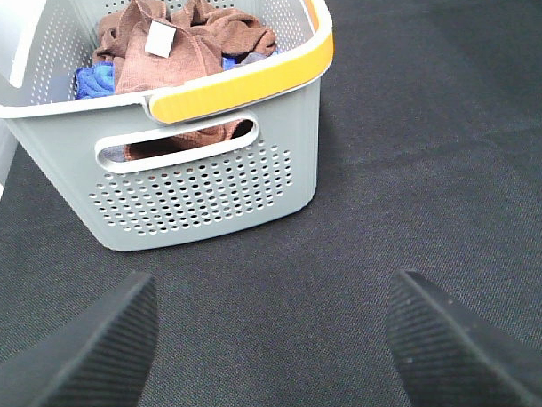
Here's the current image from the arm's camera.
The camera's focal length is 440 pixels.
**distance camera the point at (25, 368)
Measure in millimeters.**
74

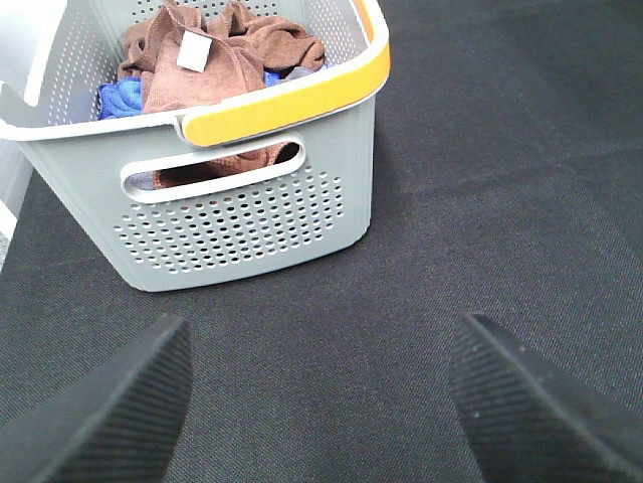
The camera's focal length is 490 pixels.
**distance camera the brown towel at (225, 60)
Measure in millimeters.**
493

